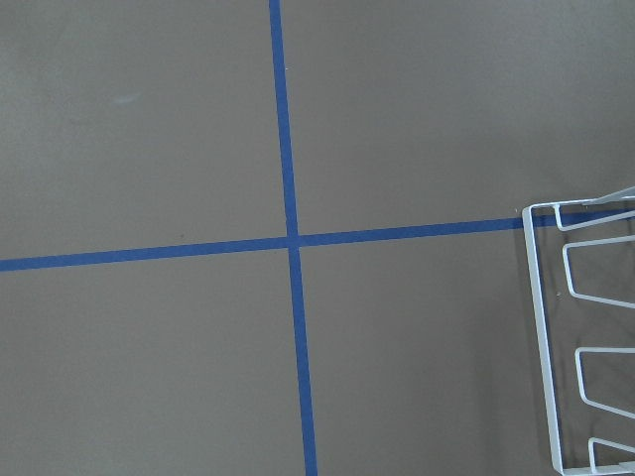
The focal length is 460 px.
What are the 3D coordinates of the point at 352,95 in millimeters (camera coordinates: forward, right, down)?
(427, 33, -134)

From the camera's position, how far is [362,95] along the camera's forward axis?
427 millimetres

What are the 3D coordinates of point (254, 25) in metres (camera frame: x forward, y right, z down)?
(0.433, -0.059, -0.202)

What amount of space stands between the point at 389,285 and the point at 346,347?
67mm

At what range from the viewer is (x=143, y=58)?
430 millimetres

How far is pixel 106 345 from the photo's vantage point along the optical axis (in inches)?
15.90

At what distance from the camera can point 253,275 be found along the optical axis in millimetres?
411

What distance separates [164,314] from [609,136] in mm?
437

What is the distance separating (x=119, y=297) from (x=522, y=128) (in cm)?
39.6

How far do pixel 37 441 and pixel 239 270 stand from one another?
0.747 ft

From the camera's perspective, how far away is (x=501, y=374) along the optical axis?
402 millimetres

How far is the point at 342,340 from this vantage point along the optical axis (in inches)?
15.96

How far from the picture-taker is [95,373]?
402 mm

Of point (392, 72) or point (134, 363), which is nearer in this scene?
point (134, 363)

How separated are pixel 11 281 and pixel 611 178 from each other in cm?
55.0

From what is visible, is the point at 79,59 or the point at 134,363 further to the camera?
the point at 79,59

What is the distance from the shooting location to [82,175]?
1.375 ft

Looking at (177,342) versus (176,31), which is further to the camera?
(176,31)

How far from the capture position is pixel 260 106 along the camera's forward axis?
42.6 centimetres

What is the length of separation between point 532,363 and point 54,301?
42.5 centimetres

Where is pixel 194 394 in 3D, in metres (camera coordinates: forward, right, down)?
(0.400, -0.106, 0.134)
